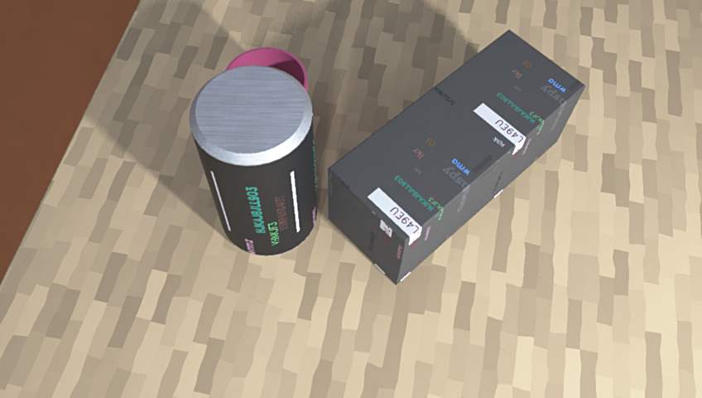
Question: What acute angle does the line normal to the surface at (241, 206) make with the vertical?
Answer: 90°

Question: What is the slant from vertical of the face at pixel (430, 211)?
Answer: 90°

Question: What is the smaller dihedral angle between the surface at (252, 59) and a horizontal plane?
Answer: 88°

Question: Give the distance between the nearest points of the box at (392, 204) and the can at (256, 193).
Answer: 8 millimeters

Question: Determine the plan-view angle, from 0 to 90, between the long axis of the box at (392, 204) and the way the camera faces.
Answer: 45°

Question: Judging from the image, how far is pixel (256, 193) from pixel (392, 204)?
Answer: 80 millimeters

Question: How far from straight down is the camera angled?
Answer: 29°

